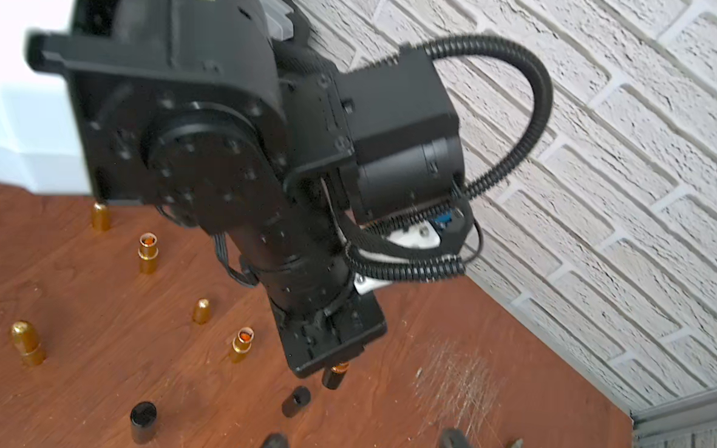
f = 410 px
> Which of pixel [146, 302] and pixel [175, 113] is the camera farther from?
pixel [146, 302]
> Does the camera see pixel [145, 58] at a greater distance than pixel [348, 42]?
no
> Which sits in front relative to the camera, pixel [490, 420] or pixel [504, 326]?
pixel [490, 420]
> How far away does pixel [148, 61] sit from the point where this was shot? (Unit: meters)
0.124
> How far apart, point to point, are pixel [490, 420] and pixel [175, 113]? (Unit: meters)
0.567
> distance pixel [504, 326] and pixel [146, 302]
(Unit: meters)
0.519
